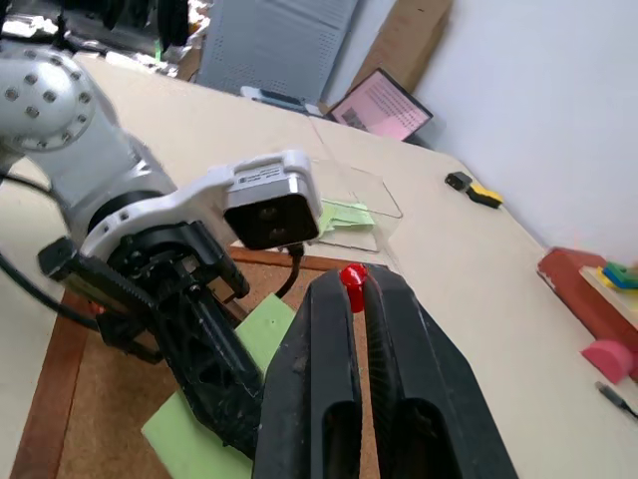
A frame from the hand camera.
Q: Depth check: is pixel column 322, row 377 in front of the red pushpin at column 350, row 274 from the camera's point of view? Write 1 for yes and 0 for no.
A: 1
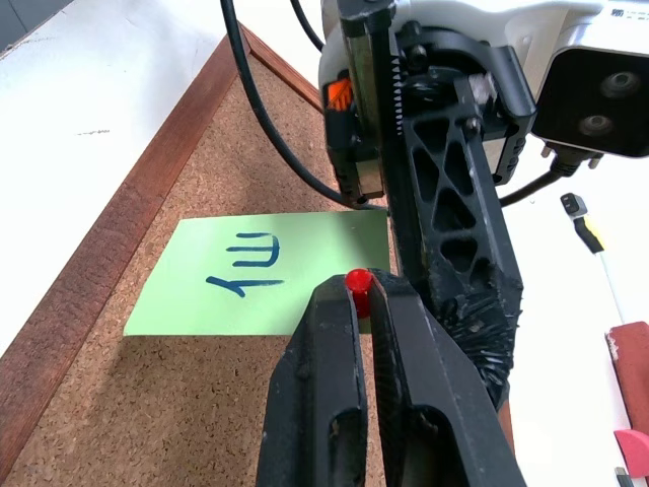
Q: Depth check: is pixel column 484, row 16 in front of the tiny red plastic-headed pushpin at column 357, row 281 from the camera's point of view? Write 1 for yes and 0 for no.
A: 0
